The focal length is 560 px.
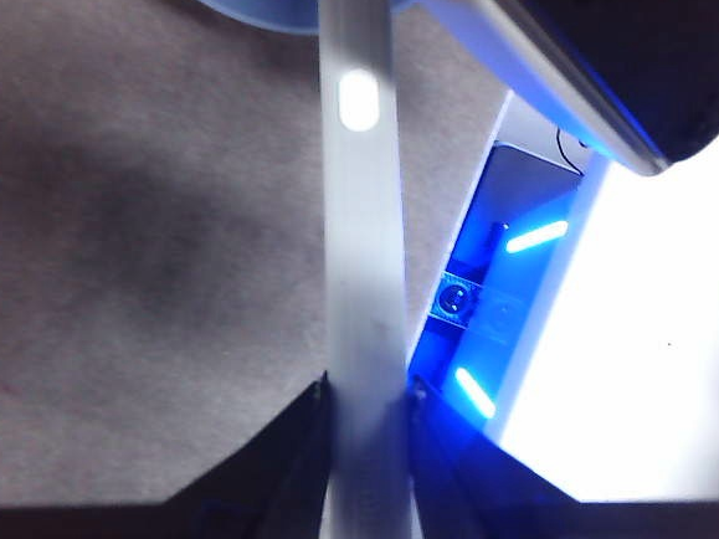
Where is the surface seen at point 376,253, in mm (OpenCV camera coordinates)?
(4, -3, 116)

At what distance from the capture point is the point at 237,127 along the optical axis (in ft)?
0.767

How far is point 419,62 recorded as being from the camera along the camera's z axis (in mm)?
240

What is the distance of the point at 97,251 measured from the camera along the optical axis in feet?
0.749

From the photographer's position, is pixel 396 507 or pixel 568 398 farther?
pixel 568 398

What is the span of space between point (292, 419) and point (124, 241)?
15.3 cm

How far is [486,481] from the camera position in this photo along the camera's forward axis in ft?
0.274

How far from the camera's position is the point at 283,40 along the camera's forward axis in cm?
23.5

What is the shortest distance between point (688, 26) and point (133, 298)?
0.206m

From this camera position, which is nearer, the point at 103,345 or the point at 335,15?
the point at 335,15

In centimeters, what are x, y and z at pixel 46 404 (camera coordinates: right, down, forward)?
(-12.4, 5.4, 22.6)

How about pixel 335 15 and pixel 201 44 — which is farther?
pixel 201 44

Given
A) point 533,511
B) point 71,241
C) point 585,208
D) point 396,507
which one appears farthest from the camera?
point 585,208

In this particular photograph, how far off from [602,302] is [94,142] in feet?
0.729

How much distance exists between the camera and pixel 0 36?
22.6 centimetres

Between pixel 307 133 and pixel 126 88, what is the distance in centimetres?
7.4

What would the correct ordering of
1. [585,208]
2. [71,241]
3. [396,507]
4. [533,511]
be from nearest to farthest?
[533,511] < [396,507] < [71,241] < [585,208]

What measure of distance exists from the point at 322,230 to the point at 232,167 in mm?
45

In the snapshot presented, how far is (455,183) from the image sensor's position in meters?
0.242

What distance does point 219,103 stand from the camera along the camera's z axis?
9.18 inches

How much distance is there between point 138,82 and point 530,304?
0.626 ft

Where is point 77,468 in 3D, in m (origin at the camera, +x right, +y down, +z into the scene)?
(-0.113, 0.080, 0.227)

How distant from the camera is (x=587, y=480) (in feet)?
0.805
